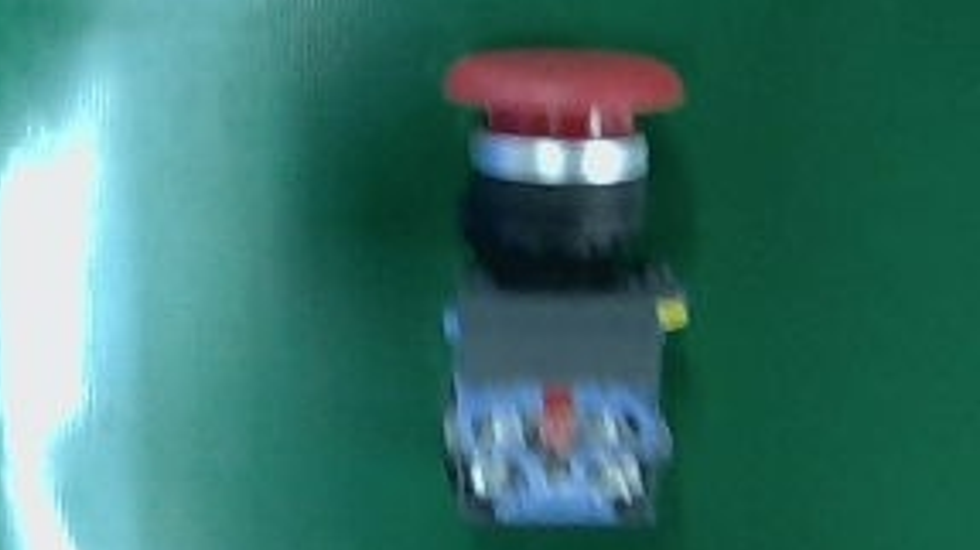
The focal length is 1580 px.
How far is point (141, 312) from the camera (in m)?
0.29
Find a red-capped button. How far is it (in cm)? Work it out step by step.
Pixel: (537, 93)
Opposite edges: (445, 93), (684, 93)
Size in the image = 684 - 445 = 239 px
True size ≈ 4.2 cm
Distance from the camera = focal length × true size / size in the image = 1580 × 4.2 / 239 = 27.8 cm
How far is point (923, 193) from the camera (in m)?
0.28
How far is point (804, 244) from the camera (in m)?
0.28
